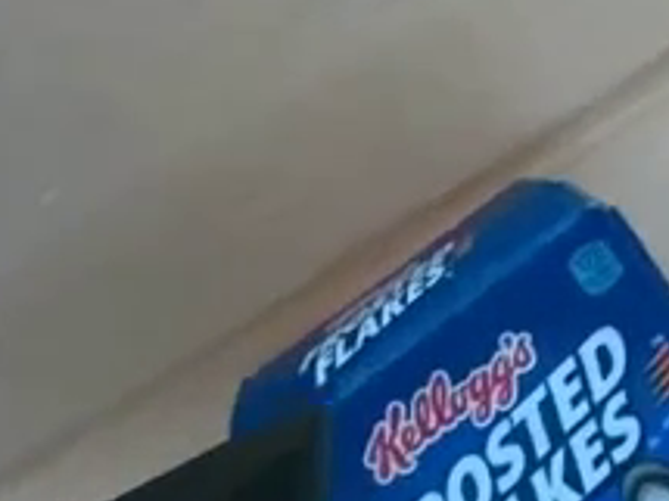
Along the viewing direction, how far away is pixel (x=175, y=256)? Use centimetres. 19.4 centimetres.
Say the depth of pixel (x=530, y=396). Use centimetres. 15.6 centimetres.
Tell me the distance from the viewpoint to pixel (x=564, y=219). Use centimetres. 15.5 centimetres.
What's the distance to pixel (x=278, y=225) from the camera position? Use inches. 7.6 inches.
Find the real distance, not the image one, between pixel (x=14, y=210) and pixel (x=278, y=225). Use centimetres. 4.5 centimetres.
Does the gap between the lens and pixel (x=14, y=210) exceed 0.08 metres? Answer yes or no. Yes.
